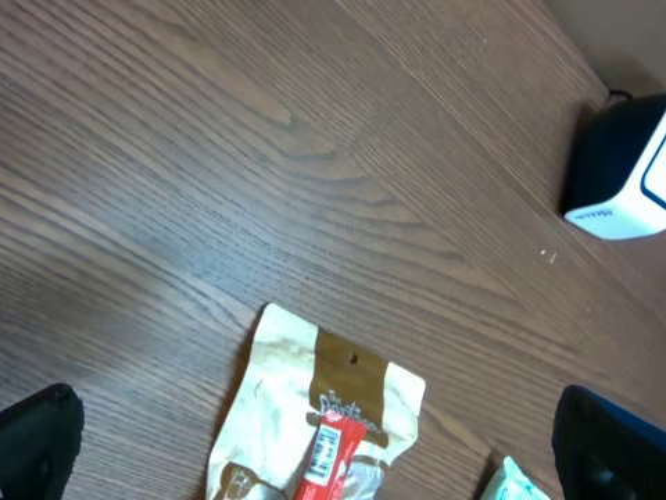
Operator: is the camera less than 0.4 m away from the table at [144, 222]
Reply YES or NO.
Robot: YES.
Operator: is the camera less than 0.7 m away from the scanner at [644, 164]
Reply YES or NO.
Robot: YES.
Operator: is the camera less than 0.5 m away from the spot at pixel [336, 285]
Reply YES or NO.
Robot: YES.
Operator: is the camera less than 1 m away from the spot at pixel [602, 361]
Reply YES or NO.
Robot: YES.
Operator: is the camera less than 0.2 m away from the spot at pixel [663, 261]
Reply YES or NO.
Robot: NO.
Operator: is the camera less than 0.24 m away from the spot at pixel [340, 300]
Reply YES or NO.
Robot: NO.
